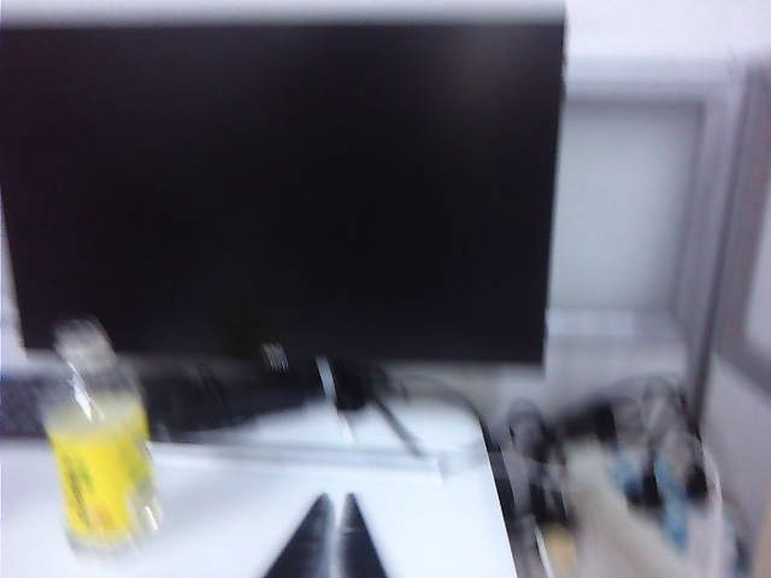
**Question:** Would the bottle near (103, 452) remain out ahead of the end effector after it moves 30 centimetres forward?
**Answer:** nope

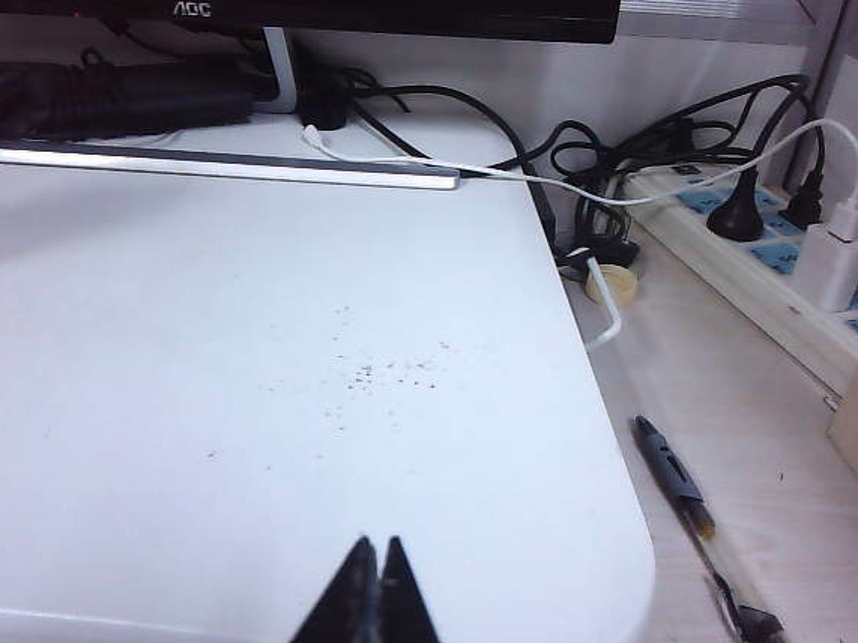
**Question:** Would the pen near (675, 475) remain out ahead of the end effector after it moves 28 centimetres forward?
**Answer:** nope

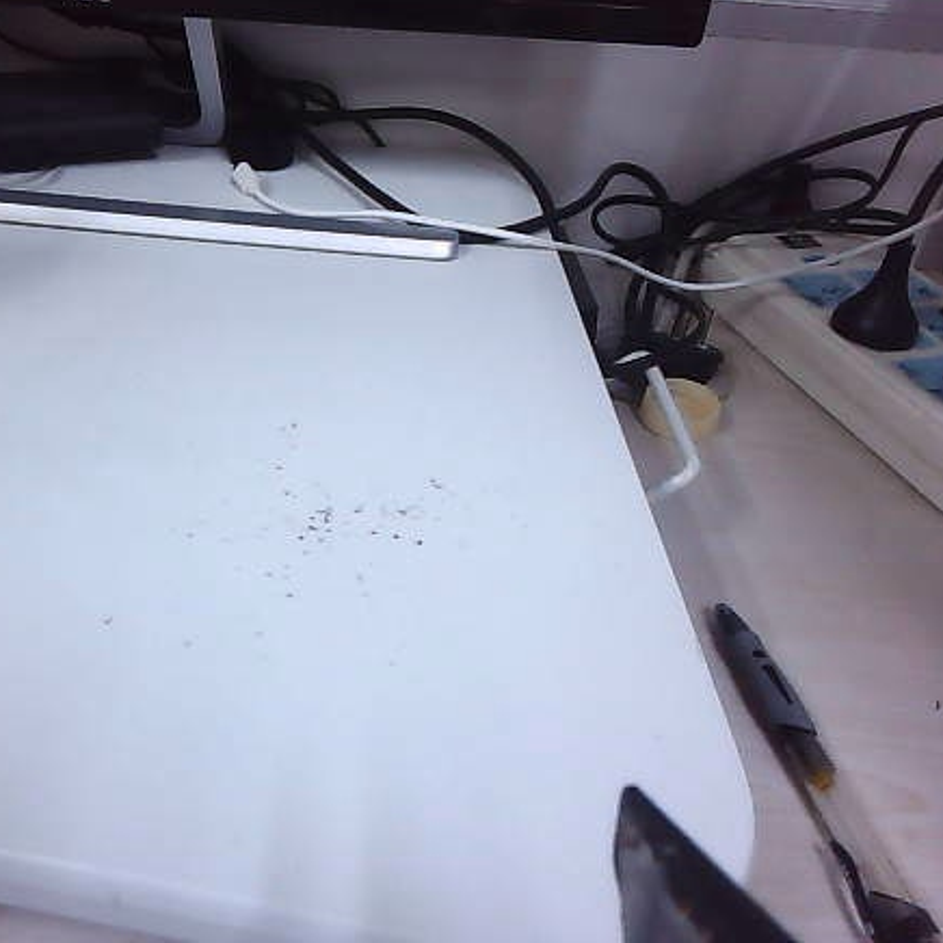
**Question:** Would the power strip near (874, 386) remain out ahead of the end effector after it moves 80 centimetres forward?
**Answer:** nope

